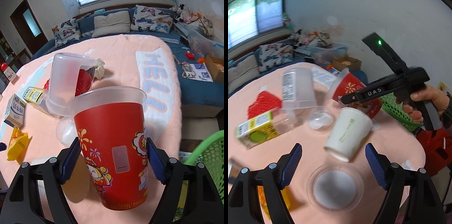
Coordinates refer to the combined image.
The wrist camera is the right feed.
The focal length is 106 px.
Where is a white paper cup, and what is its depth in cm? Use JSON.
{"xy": [348, 132], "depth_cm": 17.0}
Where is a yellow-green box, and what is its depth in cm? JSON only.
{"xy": [255, 131], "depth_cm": 17.9}
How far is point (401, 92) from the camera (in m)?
0.15
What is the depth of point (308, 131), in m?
0.24
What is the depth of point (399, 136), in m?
0.23
